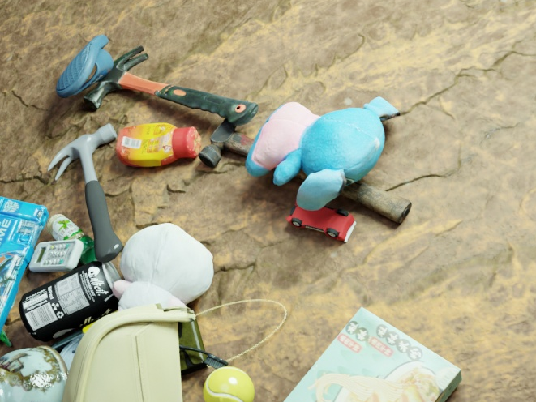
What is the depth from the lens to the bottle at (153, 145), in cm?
119.4
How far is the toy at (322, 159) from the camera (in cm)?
102.9
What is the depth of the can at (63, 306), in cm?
110.5
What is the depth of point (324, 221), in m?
1.024
